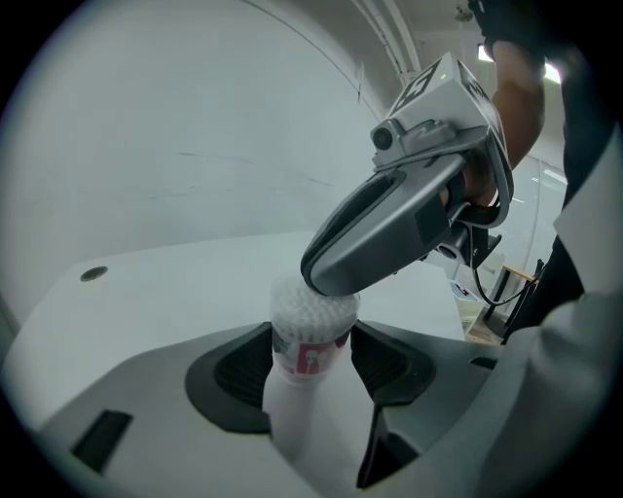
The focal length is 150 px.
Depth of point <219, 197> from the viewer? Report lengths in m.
0.553m.

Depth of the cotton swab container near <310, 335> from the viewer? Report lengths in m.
0.067m.

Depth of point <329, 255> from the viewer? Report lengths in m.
0.068m.

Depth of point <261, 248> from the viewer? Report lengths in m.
0.413m.

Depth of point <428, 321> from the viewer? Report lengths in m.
0.213m.

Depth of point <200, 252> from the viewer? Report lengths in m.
0.318m.

